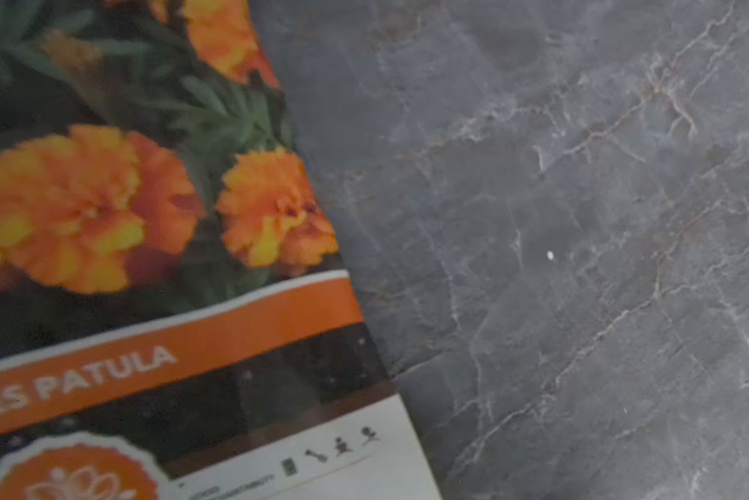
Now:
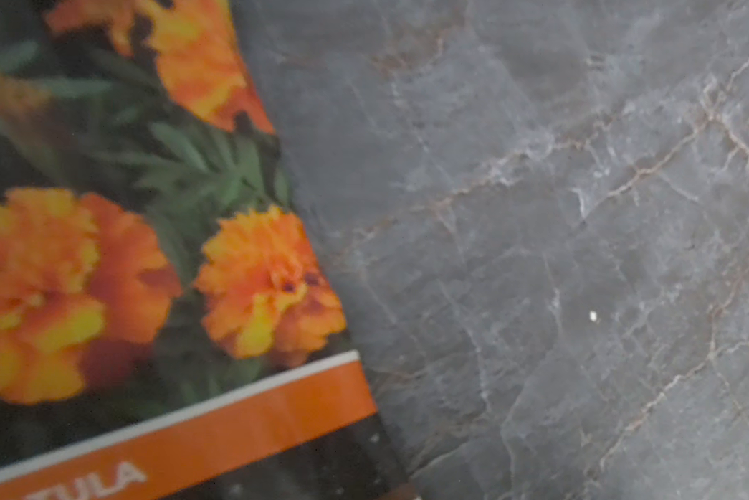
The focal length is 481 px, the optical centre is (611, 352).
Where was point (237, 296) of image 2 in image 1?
[250, 217]
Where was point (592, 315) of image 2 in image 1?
[549, 255]
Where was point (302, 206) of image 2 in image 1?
[302, 151]
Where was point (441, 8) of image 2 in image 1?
out of view
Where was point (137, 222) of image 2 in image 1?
[170, 156]
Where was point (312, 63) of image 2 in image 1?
[311, 34]
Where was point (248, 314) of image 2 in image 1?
[258, 232]
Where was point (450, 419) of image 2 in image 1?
[425, 333]
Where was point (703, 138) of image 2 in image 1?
[649, 107]
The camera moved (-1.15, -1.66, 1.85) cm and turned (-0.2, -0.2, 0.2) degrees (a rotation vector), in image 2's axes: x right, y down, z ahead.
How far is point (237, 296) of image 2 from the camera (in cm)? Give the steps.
In image 1: (250, 217)
Lens distortion: small, but non-square pixels can throw off triangulation
Depth by eye ≈ 7.7 cm
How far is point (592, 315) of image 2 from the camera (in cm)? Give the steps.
In image 1: (549, 255)
Lens distortion: small
With the camera's turn undone = (549, 255) rotated by (0.2, 0.2, -0.2) degrees = (550, 254)
Shift in y = 254 - 315 = -61 px
Pixels from centre = 254 - 352 = -98 px
Depth = (focal length × move down - pixels from centre × move ahead) / shift = (481 × (-1.66) - (-98) × 1.85) / (-61) = (-798.46 - (-181.3)) / (-61) = -617.16 / (-61) = 10.1 cm
